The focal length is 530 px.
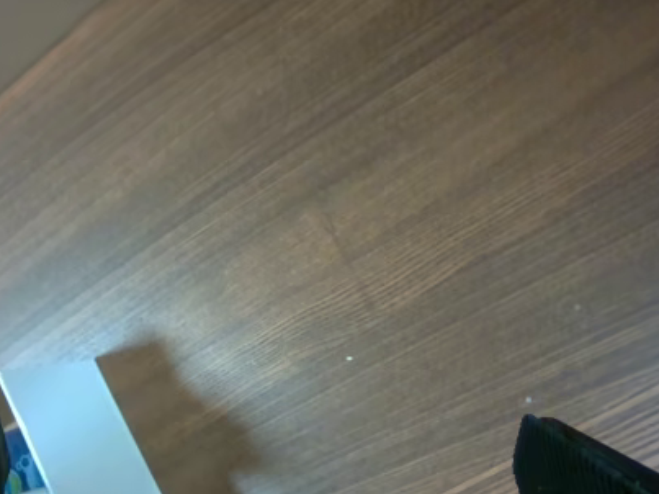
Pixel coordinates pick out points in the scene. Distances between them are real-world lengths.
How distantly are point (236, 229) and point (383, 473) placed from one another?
211mm

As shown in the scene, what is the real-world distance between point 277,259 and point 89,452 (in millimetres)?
197

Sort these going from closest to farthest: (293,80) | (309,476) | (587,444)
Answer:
(587,444), (309,476), (293,80)

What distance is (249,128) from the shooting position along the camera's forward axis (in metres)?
0.431

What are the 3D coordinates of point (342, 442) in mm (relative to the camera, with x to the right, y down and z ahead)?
(9, 140, 384)

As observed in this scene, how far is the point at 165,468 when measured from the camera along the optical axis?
0.413m

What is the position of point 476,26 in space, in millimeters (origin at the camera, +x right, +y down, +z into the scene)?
(106, -161, 397)

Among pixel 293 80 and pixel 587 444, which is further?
pixel 293 80

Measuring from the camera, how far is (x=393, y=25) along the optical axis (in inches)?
16.24

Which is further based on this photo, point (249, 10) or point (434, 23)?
point (249, 10)

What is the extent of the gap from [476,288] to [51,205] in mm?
377

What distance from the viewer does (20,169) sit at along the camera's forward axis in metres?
0.484

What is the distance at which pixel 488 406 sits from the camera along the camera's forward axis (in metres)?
0.365

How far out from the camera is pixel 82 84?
1.567 feet

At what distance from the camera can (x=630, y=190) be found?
14.22 inches

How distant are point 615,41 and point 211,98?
300 millimetres

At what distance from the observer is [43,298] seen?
18.11 inches

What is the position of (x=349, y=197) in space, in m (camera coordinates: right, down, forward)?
(0.014, -0.038, 0.404)

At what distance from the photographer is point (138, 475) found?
1.310 ft

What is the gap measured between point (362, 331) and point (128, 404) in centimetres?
20.6

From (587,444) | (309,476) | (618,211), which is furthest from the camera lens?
(309,476)

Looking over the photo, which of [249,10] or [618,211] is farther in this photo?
[249,10]

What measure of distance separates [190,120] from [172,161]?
0.038 m
